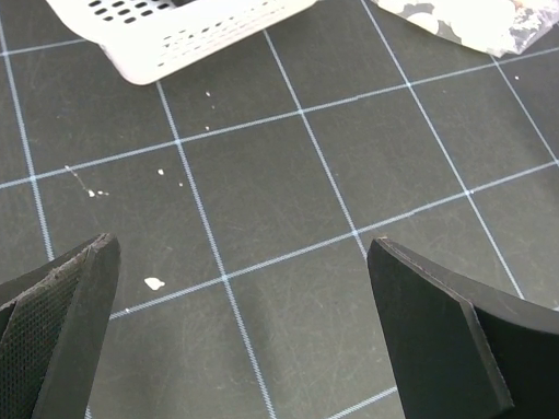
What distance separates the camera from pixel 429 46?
40.8 centimetres

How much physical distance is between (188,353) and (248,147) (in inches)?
6.10

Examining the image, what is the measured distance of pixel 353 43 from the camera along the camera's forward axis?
389 mm

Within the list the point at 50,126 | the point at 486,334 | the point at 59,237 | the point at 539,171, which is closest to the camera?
the point at 486,334

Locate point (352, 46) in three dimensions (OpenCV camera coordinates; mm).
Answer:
(66, -147, 387)

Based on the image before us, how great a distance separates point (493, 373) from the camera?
0.260 feet

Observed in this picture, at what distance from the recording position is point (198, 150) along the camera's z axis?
0.319 meters

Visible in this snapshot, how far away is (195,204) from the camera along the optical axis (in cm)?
30.5

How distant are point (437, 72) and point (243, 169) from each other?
0.693 ft

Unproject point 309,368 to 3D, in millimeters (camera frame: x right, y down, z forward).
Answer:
(19, 104, 286)

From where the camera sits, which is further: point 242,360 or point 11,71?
point 11,71

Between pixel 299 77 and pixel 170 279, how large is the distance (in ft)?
0.651

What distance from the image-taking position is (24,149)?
288 mm

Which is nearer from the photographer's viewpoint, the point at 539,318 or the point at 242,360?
the point at 539,318

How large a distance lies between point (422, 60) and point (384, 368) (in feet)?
0.896

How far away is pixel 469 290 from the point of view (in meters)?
0.100

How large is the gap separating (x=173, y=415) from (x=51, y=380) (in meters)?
0.181

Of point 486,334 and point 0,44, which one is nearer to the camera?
point 486,334

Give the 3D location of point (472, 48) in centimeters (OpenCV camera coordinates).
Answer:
(18.6, -15.6, 42.0)

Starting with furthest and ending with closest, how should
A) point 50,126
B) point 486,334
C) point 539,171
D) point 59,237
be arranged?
point 539,171 > point 50,126 > point 59,237 > point 486,334

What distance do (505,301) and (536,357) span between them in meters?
0.027

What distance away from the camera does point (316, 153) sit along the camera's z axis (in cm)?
34.2

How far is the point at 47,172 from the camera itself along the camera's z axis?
11.31 inches
